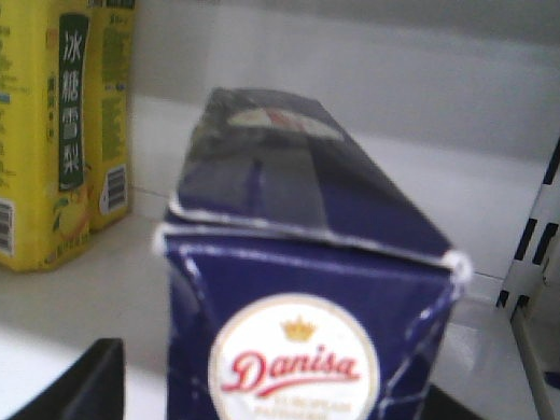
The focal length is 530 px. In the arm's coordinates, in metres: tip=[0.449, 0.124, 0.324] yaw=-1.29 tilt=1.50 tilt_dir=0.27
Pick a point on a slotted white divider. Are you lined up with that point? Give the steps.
Slotted white divider: at (544, 217)
Where the gripper would land if it went straight down: (231, 374)
Gap right in the picture: about 0.193 m
Gap up in the picture: about 0.196 m
Picture right, in the arm's axes = (cos(yaw), sin(yaw)) = (cos(-1.29), sin(-1.29)) = (0.277, -0.961)
Picture up, in the arm's axes = (-sin(yaw), cos(yaw)) = (0.961, 0.277)
Move = gap right * picture right + gap up * picture up = 0.193 * (0.277, -0.961) + 0.196 * (0.961, 0.277) = (0.242, -0.131) m
Target = tip + move = (0.449, 0.124) + (0.242, -0.131) = (0.691, -0.007) m
Length of the move = sqrt(0.242^2 + (-0.131)^2) = 0.275 m
Lined up (within 0.02 m)? 0.275 >= 0.02, so no
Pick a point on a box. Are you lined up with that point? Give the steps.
Box: at (49, 140)
Where the gripper would land if it went straight down: (231, 374)
Gap right in the picture: about -0.094 m
Gap up in the picture: about 0.182 m
Picture right, in the arm's axes = (cos(yaw), sin(yaw)) = (cos(-1.29), sin(-1.29)) = (0.277, -0.961)
Picture up, in the arm's axes = (-sin(yaw), cos(yaw)) = (0.961, 0.277)
Move = gap right * picture right + gap up * picture up = -0.094 * (0.277, -0.961) + 0.182 * (0.961, 0.277) = (0.149, 0.141) m
Target = tip + move = (0.449, 0.124) + (0.149, 0.141) = (0.598, 0.265) m
Length of the move = sqrt(0.149^2 + 0.141^2) = 0.205 m
Lined up (within 0.02 m)? 0.205 >= 0.02, so no
